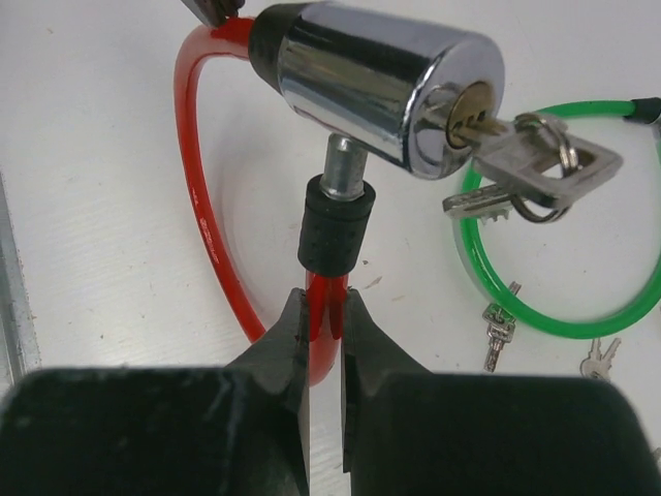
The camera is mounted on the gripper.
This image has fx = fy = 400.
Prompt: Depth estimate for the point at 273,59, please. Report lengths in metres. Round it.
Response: about 0.09 m

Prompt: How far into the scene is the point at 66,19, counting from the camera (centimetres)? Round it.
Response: about 31 cm

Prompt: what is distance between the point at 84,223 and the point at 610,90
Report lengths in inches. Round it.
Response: about 18 in

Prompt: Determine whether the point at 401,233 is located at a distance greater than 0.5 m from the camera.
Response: no

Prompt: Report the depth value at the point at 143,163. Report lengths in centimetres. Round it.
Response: about 30 cm

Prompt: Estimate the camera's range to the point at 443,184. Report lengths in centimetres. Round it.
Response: about 32 cm

